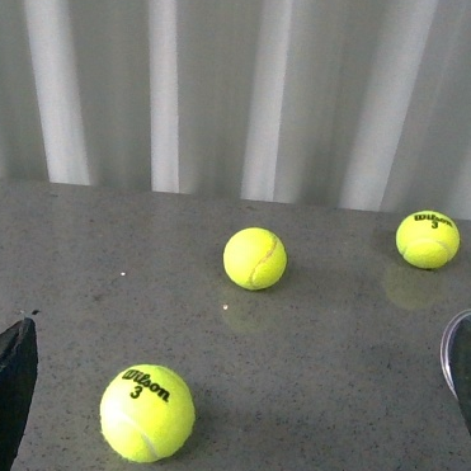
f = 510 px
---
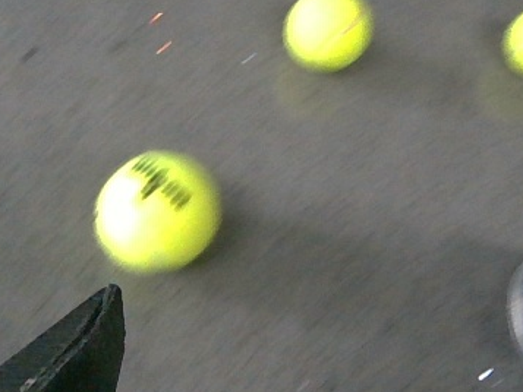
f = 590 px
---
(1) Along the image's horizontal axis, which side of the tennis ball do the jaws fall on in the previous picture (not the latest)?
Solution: right
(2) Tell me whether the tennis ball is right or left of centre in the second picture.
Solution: left
